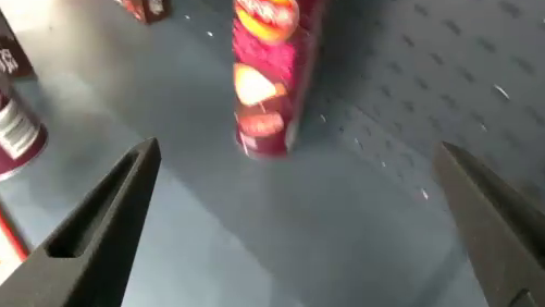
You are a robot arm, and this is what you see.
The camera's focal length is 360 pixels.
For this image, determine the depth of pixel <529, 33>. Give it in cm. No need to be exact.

24 cm

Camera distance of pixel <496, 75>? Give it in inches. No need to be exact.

10 in

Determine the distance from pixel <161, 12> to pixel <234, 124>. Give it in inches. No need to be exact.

9 in

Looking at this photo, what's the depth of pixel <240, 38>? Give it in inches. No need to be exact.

11 in

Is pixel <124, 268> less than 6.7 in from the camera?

yep

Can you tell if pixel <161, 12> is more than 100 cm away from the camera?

nope

